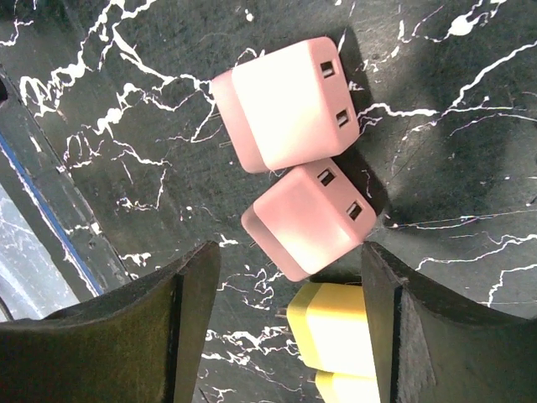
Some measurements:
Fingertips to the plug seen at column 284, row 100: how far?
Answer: 2.3 inches
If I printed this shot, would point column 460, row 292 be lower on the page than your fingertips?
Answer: yes
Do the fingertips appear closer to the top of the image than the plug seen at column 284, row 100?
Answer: no
